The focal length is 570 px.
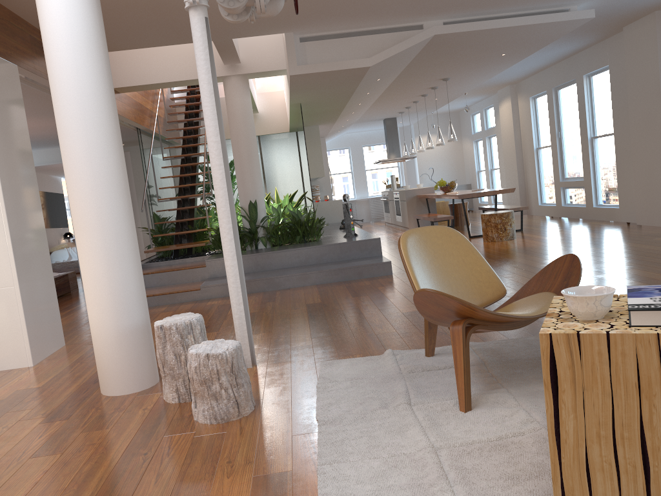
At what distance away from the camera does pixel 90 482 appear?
219 centimetres

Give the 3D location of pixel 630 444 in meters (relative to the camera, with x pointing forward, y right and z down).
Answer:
(1.56, 0.82, 0.54)

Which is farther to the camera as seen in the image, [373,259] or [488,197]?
[488,197]

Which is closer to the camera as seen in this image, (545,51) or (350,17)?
(350,17)

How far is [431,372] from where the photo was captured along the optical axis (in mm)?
2920

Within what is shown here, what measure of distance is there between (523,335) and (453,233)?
0.82m

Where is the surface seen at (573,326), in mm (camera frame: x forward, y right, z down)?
(1650, 701, 226)

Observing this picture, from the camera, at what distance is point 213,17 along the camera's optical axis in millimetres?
5296

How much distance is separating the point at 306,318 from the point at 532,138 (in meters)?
8.38

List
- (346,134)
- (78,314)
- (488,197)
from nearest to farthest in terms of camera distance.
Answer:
(78,314) → (488,197) → (346,134)

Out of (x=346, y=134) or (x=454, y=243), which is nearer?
(x=454, y=243)

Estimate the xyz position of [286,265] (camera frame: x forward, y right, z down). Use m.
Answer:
(6.80, -0.53, 0.21)

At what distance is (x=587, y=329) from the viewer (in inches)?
63.1

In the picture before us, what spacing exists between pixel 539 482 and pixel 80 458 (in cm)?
183

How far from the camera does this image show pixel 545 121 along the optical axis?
11.0m

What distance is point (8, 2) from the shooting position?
14.3ft

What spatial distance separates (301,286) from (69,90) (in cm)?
360

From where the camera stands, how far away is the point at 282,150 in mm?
11604

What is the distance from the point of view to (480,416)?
235 centimetres

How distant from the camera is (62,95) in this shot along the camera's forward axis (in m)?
3.06

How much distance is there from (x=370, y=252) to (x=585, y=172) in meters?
4.76

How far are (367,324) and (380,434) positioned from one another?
6.19ft

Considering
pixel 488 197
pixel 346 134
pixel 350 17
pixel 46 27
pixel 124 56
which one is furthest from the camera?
pixel 346 134
